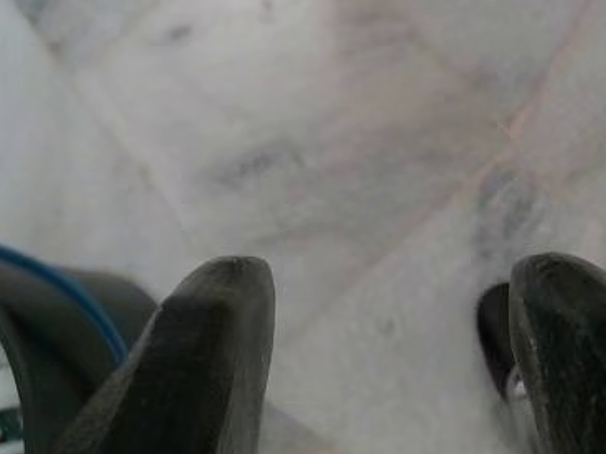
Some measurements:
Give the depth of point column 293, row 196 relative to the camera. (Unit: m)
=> 0.681
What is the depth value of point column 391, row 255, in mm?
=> 649
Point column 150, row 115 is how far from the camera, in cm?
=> 73.2
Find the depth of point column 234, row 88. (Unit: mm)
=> 707
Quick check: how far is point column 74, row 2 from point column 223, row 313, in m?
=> 0.779
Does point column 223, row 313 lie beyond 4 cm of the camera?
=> yes
